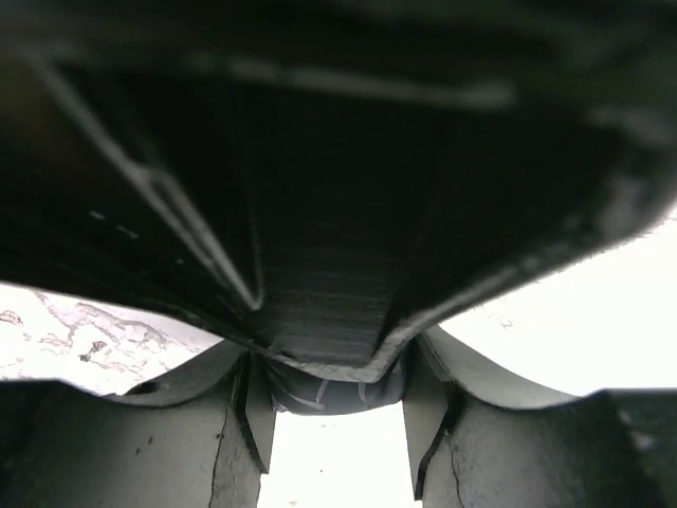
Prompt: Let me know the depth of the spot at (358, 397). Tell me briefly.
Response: About 0.113 m.

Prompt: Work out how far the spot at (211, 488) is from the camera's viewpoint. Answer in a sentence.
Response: That's 0.070 m.

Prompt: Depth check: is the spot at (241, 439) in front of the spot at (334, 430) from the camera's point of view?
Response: yes

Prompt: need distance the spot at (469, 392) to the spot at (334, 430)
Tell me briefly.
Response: Roughly 0.132 m in a straight line.

